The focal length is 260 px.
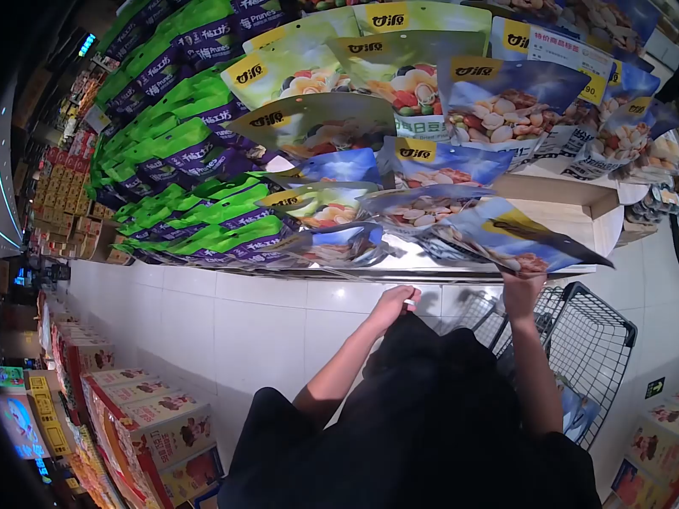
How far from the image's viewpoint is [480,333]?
116.7cm

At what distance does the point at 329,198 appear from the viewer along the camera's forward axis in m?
0.456

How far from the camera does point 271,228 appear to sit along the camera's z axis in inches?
18.92

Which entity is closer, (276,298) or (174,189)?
(174,189)

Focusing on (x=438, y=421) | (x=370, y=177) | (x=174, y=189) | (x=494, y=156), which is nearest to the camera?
(x=438, y=421)

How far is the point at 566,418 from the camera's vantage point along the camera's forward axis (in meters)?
0.407

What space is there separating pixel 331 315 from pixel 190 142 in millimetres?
1234

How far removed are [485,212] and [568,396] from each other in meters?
0.727

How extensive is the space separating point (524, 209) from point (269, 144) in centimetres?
56.4

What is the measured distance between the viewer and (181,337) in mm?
1718

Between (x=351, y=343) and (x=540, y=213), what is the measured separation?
0.541 m

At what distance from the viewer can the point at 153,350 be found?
5.932ft

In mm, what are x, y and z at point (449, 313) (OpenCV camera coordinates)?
(567, 308, 1245)

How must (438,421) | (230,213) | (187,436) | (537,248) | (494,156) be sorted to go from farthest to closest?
(187,436) > (230,213) > (494,156) > (438,421) > (537,248)

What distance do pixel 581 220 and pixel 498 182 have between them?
31.6cm

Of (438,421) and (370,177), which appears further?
(370,177)

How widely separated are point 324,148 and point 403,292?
12.25 inches

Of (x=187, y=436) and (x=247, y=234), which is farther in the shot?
(x=187, y=436)

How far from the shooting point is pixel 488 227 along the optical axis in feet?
0.679

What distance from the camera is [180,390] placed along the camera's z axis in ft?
5.265

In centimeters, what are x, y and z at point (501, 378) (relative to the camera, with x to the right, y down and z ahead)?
(25.2, 20.0, 32.2)

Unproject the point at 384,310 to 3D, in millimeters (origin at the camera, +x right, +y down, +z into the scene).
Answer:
(84, 105, 478)

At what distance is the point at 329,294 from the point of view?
58.50 inches
